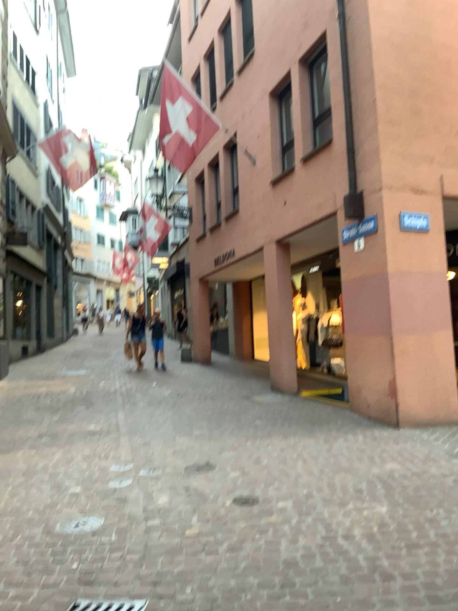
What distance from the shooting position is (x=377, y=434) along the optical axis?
4758mm

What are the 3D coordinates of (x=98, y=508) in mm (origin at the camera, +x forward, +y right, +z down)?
(3758, -958, 1540)

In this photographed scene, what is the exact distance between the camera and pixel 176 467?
4.41 metres

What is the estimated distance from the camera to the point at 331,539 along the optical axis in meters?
3.02

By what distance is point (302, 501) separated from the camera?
12.0ft

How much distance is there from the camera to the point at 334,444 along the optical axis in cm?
461

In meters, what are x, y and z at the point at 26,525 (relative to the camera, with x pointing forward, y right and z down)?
(3.38, -1.33, 1.49)

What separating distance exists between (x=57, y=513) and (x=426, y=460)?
9.31 ft

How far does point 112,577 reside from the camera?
2.64 metres

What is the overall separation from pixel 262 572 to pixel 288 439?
7.31ft

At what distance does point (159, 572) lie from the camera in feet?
8.83

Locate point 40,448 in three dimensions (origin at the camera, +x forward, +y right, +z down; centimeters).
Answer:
(488, -179, 143)

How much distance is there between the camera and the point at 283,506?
3.61 metres

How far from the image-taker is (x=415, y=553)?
2816 millimetres
